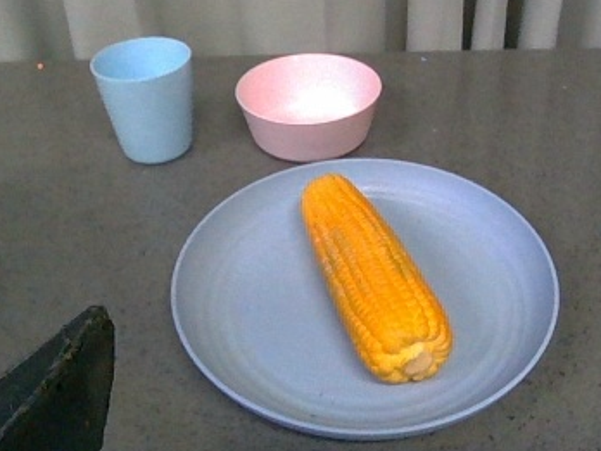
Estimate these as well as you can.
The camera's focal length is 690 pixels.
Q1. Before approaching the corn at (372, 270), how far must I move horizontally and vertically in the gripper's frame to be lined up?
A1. 9 millimetres to the right, then 166 millimetres down

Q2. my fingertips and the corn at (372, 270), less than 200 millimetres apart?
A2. no

